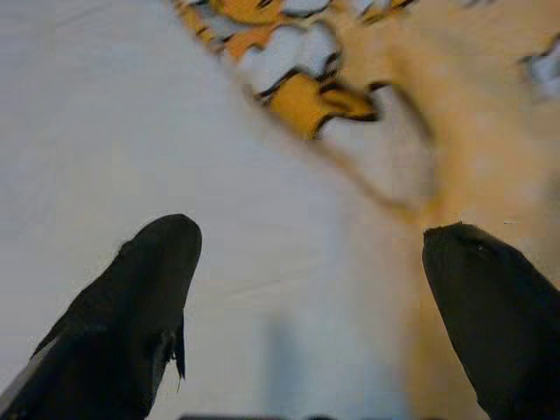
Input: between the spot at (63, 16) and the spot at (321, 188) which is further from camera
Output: spot at (63, 16)
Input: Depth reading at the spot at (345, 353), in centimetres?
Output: 20
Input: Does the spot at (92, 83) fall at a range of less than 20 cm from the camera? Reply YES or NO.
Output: NO
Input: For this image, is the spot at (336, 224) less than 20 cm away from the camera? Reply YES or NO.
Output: NO
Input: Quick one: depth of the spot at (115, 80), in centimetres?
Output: 38
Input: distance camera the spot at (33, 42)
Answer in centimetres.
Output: 45
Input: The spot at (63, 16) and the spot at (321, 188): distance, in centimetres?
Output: 46
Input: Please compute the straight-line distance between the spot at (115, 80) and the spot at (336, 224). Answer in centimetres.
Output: 29
